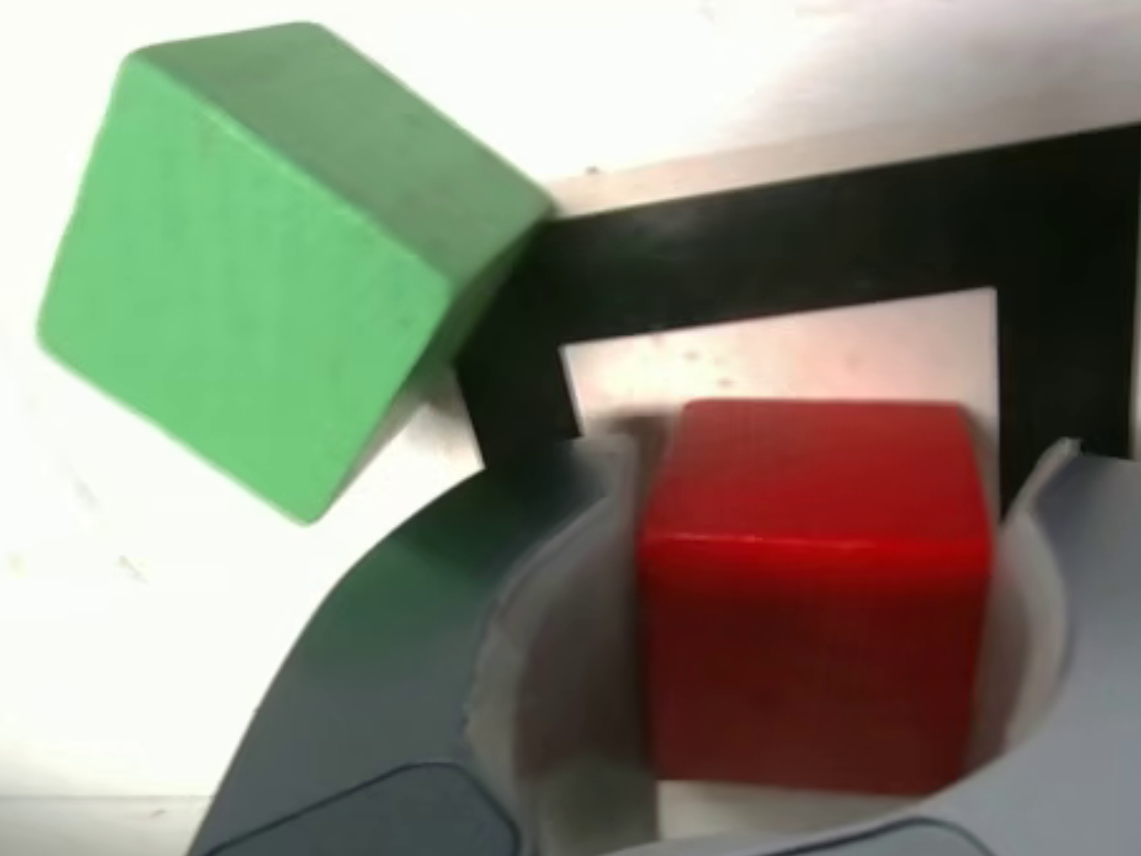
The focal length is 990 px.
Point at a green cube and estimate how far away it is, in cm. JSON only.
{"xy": [289, 236], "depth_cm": 10.4}
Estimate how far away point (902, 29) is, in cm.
11.8
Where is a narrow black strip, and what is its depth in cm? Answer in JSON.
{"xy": [1028, 220], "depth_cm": 12.7}
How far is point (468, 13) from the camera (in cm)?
12.6
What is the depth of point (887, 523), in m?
0.11
